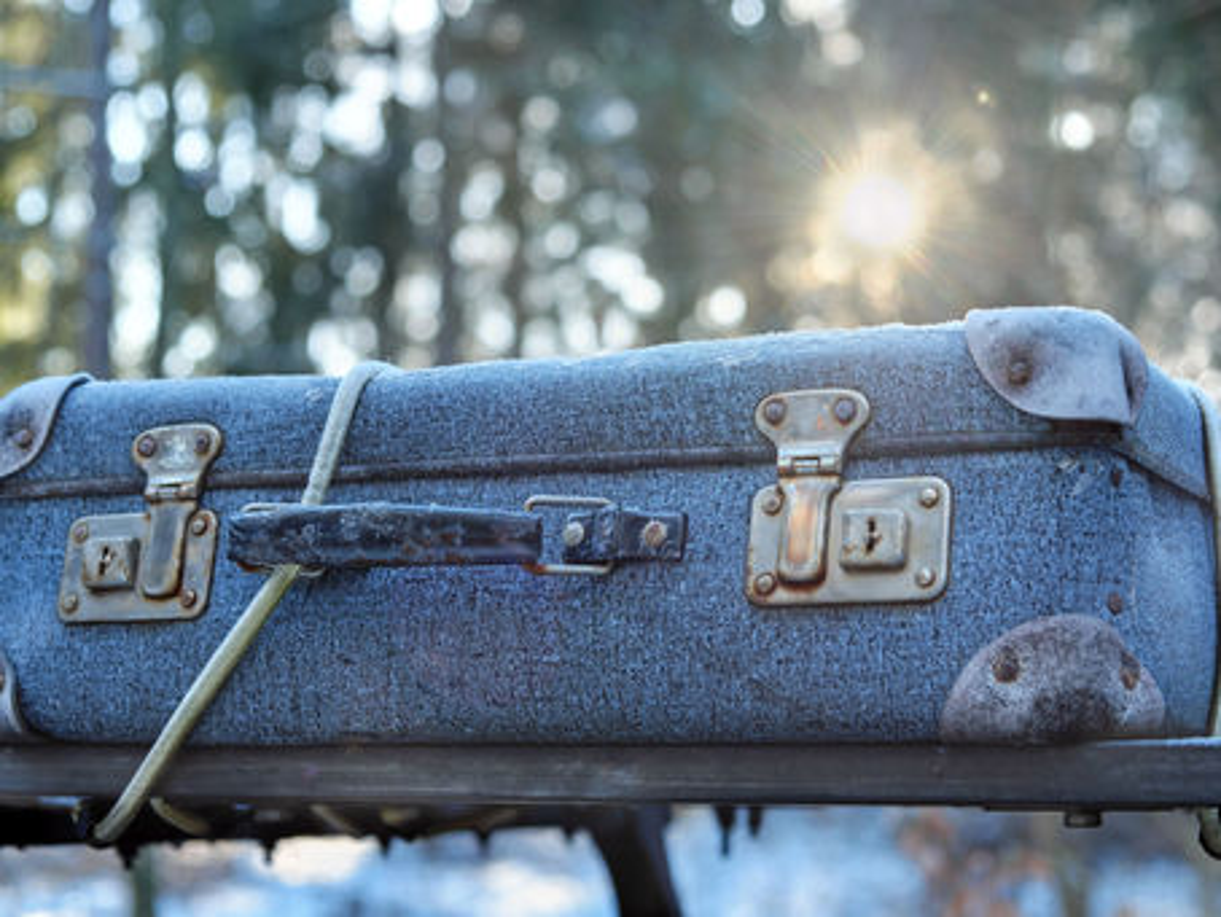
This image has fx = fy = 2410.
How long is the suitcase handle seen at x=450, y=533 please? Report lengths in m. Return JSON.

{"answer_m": 0.153}

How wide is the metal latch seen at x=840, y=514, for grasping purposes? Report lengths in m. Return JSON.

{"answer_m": 0.072}

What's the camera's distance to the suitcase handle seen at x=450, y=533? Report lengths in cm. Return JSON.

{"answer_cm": 80.3}

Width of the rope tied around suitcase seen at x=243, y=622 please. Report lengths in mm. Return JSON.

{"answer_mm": 8}

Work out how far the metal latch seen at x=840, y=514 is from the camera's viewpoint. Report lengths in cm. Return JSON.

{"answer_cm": 81.4}

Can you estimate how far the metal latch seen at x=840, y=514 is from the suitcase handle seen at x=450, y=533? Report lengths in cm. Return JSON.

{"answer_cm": 13.2}

